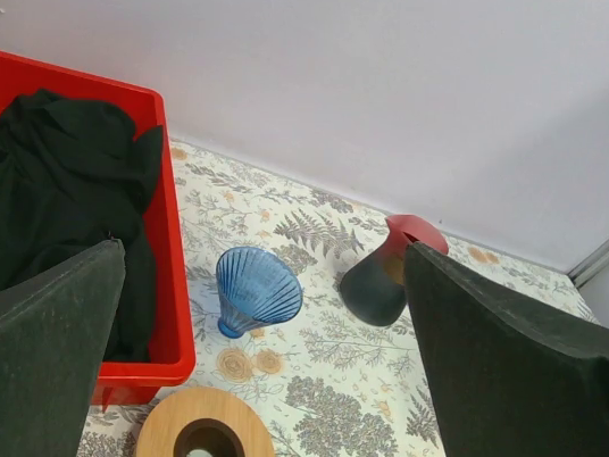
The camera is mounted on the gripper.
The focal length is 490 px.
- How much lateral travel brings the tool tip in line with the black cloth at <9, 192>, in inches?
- left 9.1 in
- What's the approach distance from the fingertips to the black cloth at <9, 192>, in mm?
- approx. 195 mm
